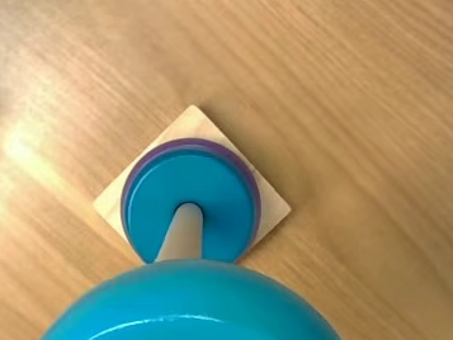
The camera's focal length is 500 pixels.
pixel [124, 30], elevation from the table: 0.0 inches
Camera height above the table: 12.0 inches
